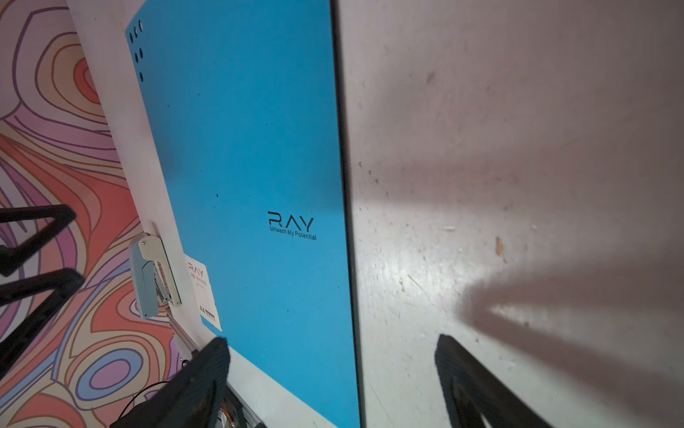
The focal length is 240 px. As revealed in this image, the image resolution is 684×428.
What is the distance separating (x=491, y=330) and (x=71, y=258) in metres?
0.774

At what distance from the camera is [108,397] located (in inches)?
22.97

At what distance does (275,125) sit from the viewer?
0.461 ft

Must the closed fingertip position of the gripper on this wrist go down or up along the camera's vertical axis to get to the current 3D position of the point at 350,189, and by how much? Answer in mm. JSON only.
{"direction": "up", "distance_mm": 61}

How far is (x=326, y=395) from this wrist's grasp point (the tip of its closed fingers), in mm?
130

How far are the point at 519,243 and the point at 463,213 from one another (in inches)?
0.77

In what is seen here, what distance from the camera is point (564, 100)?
0.215 feet

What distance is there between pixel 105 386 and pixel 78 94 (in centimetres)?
64.3

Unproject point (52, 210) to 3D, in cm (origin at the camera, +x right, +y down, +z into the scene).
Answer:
(-26.4, -0.2, 22.7)

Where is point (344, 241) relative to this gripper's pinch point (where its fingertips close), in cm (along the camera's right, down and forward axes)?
(0.9, -3.5, 3.9)

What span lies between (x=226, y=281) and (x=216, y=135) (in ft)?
0.468

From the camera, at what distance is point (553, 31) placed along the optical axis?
0.064 meters

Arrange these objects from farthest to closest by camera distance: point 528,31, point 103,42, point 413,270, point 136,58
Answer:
point 103,42 > point 136,58 > point 413,270 > point 528,31

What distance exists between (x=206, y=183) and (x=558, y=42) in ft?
0.768

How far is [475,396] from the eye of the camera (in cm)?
7.0

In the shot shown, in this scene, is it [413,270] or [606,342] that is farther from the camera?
[413,270]

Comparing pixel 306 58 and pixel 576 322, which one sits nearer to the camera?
pixel 576 322

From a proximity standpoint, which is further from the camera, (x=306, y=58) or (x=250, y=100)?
(x=250, y=100)

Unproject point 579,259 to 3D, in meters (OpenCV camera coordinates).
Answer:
(0.076, 0.013, 0.073)

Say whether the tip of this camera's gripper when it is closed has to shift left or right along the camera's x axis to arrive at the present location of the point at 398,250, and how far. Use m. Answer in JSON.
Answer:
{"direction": "right", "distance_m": 0.034}

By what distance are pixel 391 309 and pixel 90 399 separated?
2.697 ft

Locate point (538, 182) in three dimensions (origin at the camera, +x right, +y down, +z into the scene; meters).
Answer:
(0.065, -0.009, 0.074)

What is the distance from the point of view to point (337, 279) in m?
0.145

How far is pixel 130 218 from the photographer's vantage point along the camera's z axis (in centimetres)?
59.9

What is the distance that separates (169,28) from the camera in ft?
0.638

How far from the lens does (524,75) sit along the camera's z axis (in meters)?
0.069

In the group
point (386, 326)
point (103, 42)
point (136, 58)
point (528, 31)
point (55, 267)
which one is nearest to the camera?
point (528, 31)
